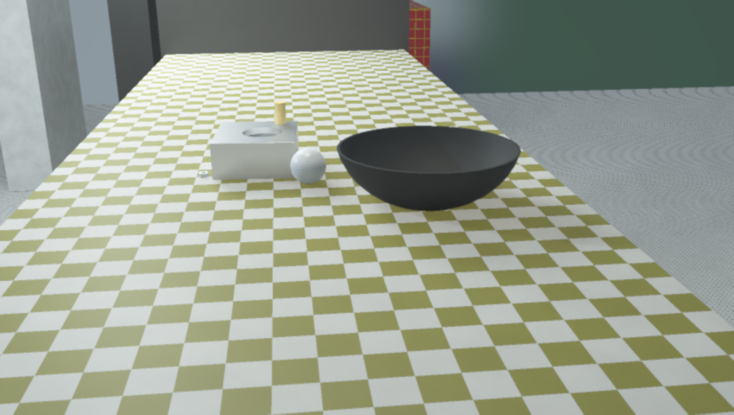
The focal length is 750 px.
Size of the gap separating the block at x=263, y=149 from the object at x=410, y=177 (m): 0.07 m
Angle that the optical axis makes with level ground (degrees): 20 deg
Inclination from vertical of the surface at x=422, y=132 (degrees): 19 deg
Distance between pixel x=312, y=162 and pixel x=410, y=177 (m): 0.16 m
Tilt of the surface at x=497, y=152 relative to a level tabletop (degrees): 62 deg
